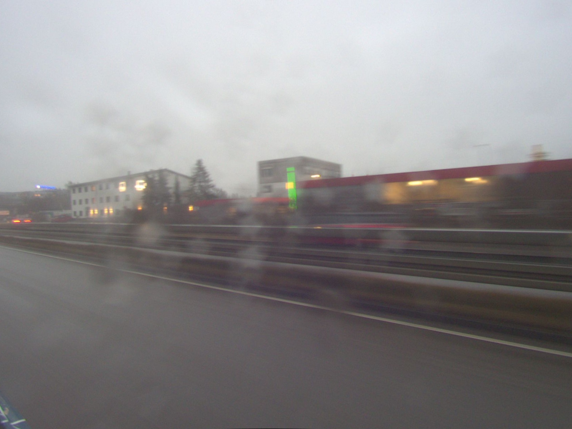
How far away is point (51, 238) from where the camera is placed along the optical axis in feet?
54.1

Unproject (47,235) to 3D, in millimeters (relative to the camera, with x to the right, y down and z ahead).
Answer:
(-11617, 973, 16908)

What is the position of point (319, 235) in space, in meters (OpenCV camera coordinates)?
(0.66, 0.39, 7.10)

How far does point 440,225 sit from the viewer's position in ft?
18.7

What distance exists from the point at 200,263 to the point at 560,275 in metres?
7.97

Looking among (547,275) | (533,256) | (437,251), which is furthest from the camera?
(437,251)

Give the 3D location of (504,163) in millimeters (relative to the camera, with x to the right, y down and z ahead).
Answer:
(20484, -4624, 34278)

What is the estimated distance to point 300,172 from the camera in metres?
70.0

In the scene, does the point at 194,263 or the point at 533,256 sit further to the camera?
the point at 194,263

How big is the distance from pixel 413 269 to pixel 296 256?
2.36 metres

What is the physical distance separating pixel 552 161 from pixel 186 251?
115 ft

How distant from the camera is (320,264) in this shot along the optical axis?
6829 millimetres

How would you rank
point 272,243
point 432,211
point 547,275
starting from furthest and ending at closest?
point 432,211
point 272,243
point 547,275

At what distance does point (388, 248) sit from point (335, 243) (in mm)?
980

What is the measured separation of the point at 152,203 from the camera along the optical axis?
68458 millimetres

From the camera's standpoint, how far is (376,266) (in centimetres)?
628

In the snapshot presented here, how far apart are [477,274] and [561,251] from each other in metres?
1.04

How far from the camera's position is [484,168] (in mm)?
35295

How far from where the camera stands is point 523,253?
17.6 feet

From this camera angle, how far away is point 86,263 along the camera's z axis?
11780 millimetres

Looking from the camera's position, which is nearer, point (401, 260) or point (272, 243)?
point (401, 260)

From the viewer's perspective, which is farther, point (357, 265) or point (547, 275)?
point (357, 265)

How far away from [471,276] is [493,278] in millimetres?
266
